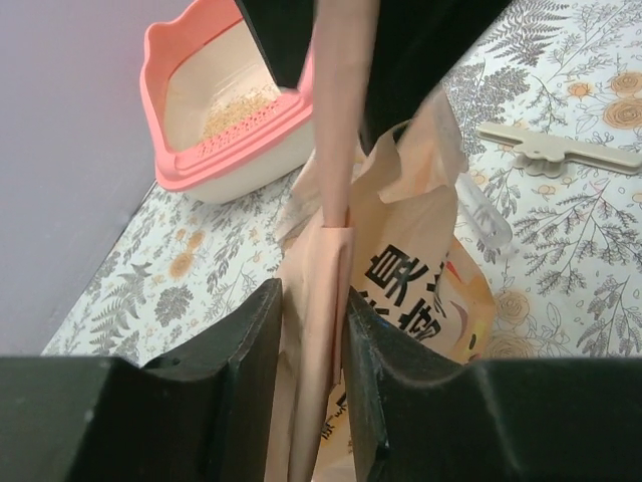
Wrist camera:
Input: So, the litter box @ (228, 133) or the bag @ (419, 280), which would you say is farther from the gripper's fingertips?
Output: The litter box.
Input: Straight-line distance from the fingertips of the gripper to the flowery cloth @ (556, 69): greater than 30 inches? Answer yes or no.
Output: No.
